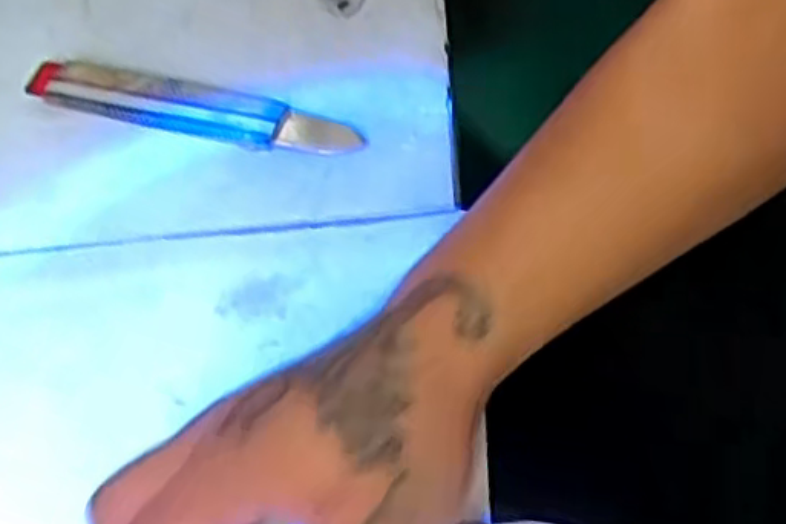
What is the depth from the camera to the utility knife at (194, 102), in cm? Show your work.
Edges: (31, 75), (365, 144)
True span parallel to the image plane ≈ 16.1 cm
Span in the image = sqrt((365 - 31)^2 + (144 - 75)^2) = 341 px
Focal length ≈ 940 px
Depth = focal length * true span / span in the image = 940 * 16.1 / 341 = 44.4 cm
